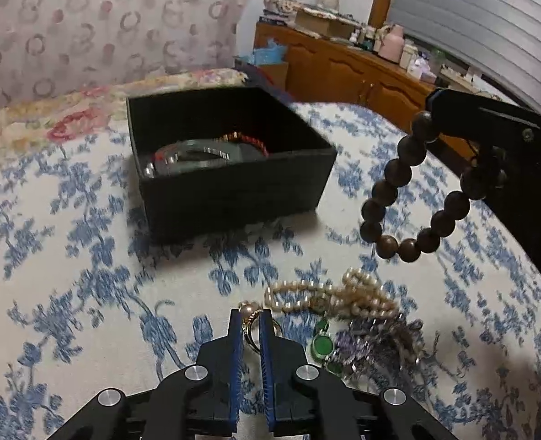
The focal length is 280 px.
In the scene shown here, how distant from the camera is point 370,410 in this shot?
0.064 m

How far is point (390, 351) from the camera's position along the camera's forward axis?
147 millimetres

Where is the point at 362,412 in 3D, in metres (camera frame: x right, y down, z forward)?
(0.027, 0.053, 0.062)

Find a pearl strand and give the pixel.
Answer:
[334,296]

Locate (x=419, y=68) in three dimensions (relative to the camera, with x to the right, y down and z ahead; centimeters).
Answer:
(76.8, -78.9, 114.6)

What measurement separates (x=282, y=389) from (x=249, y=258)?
113 mm

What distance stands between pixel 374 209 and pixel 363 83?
1492mm

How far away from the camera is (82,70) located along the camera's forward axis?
1363 millimetres

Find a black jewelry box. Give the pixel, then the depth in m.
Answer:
(233, 193), 0.168 m

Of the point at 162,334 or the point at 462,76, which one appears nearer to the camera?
the point at 162,334

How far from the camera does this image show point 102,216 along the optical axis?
7.08 inches

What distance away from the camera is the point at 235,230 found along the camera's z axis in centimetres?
19.3

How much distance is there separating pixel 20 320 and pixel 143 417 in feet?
0.424

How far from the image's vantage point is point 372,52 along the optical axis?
1.468 metres

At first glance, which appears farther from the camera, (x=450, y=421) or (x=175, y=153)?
(x=175, y=153)

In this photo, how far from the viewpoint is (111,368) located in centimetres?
11.1

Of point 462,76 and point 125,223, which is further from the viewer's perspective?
point 462,76

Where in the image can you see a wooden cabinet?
[352, 69]

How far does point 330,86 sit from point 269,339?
1.705 m

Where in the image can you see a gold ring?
[252,331]

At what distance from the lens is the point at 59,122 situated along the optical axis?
80.2 centimetres
